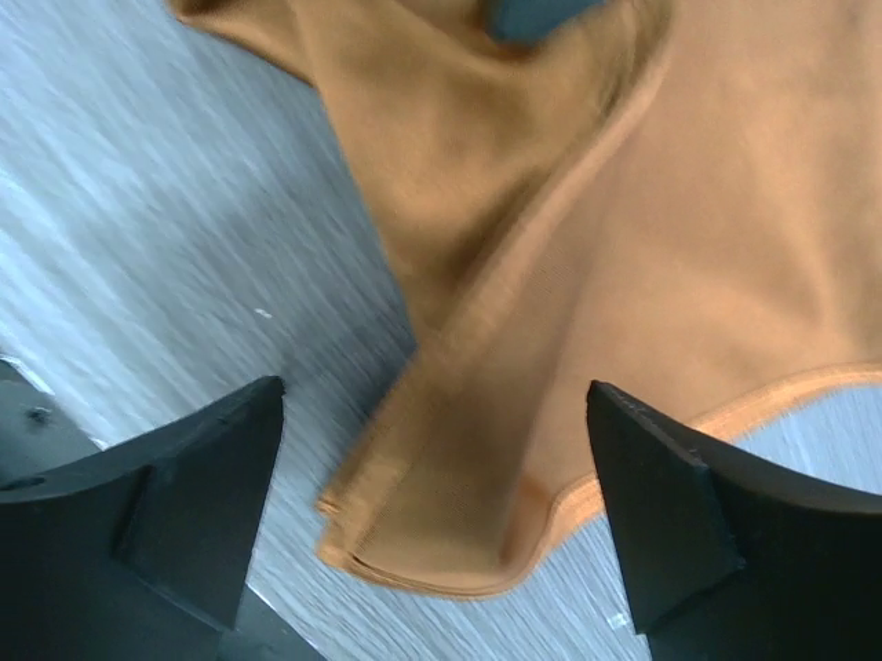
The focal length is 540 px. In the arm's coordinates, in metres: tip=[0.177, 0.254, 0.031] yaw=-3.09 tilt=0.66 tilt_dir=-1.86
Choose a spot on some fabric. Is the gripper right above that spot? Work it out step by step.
Fabric: pixel (631, 200)
Going straight down, the gripper lands at: (428, 388)
Offset right in the picture: about 0.067 m
Offset up in the picture: about 0.052 m
Picture right, in the arm's axes = (cos(yaw), sin(yaw)) = (cos(-3.09), sin(-3.09)) = (-0.999, -0.052)
Picture up, in the arm's axes = (-sin(yaw), cos(yaw)) = (0.052, -0.999)
Move = offset right * picture right + offset up * picture up = 0.067 * (-0.999, -0.052) + 0.052 * (0.052, -0.999) = (-0.064, -0.055) m
Goal = tip + move = (0.177, 0.254) + (-0.064, -0.055) = (0.113, 0.199) m
Length of the move = sqrt((-0.064)^2 + (-0.055)^2) = 0.084 m
Lined up (within 0.02 m)? 0.084 >= 0.02, so no
